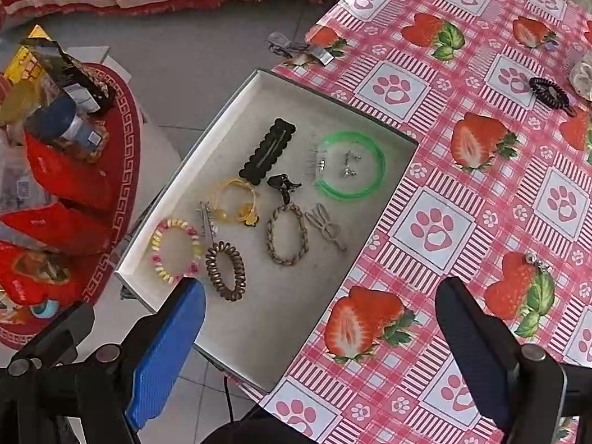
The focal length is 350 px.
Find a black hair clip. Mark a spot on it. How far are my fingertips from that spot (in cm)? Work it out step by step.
Where the fingertips would meet: at (322, 287), depth ≈ 12.9 cm
Black hair clip: at (267, 155), depth ≈ 37.7 cm
Ahead = object depth - fingertip depth = 37.7 - 12.9 = 24.8 cm
Right of the fingertips ≈ -5.8 cm
Down from the fingertips ≈ -7.6 cm
Distance = √(ahead² + right² + down²) = √(24.8² + (-5.8)² + (-7.6)²) = 26.6 cm
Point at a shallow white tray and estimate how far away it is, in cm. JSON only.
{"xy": [310, 305], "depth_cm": 32.8}
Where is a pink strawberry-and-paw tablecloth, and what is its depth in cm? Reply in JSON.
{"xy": [497, 168], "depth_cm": 36.2}
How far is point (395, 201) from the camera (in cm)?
36.1
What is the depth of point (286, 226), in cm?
35.5
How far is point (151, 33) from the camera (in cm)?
119.8
